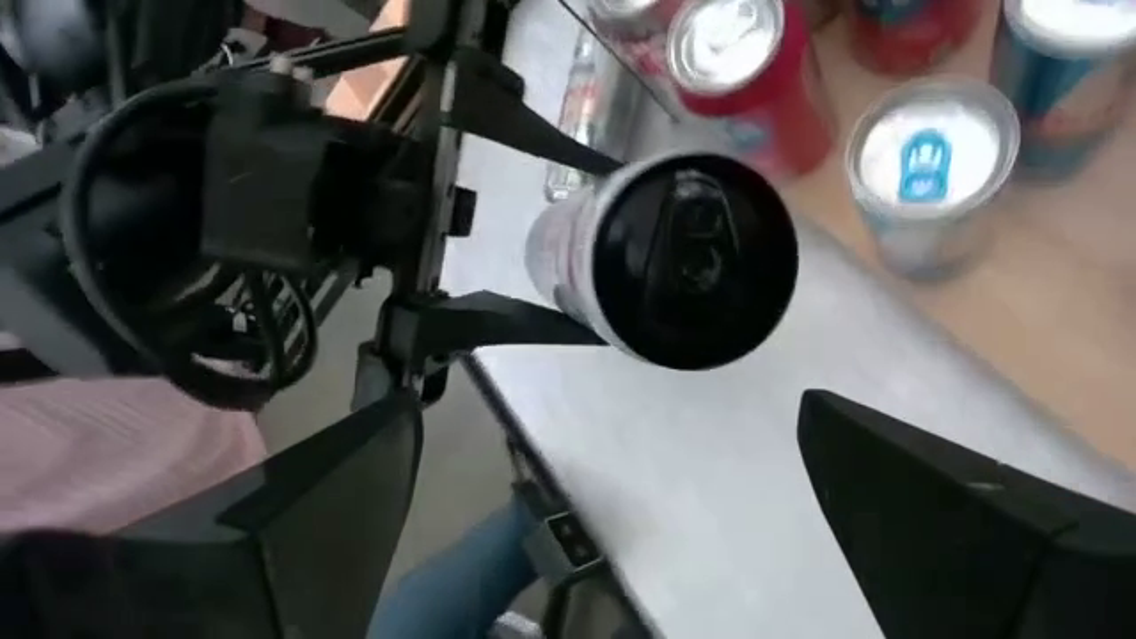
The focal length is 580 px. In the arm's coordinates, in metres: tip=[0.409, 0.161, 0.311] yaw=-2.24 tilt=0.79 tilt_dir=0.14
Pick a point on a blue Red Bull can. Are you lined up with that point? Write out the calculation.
Blue Red Bull can: at (1062, 45)
Going straight down, the gripper lands at: (875, 412)
Error right in the picture ~ 0.086 m
Error up in the picture ~ 0.117 m
Picture right, in the arm's axes = (cos(yaw), sin(yaw)) = (cos(-2.24), sin(-2.24)) = (-0.620, -0.784)
Picture up, in the arm's axes = (-sin(yaw), cos(yaw)) = (0.784, -0.620)
Move = error right * picture right + error up * picture up = 0.086 * (-0.620, -0.784) + 0.117 * (0.784, -0.620) = (0.038, -0.140) m
Target = tip + move = (0.409, 0.161) + (0.038, -0.140) = (0.447, 0.021) m
Length of the move = sqrt(0.038**2 + (-0.140)**2) = 0.145 m
Lined up (within 0.02 m)? 0.145 >= 0.02, so no
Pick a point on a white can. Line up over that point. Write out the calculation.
White can: at (707, 254)
Going straight down, the gripper lands at: (875, 412)
Error right in the picture ~ 0.007 m (as if seen from straight overhead; perspective puts the point's pixel left of the landing spot)
Error up in the picture ~ 0.036 m
Picture right, in the arm's axes = (cos(yaw), sin(yaw)) = (cos(-2.24), sin(-2.24)) = (-0.620, -0.784)
Picture up, in the arm's axes = (-sin(yaw), cos(yaw)) = (0.784, -0.620)
Move = error right * picture right + error up * picture up = 0.007 * (-0.620, -0.784) + 0.036 * (0.784, -0.620) = (0.024, -0.028) m
Target = tip + move = (0.409, 0.161) + (0.024, -0.028) = (0.433, 0.133) m
Length of the move = sqrt(0.024**2 + (-0.028)**2) = 0.037 m
Lined up before moving (within 0.02 m)? 0.037 >= 0.02, so no
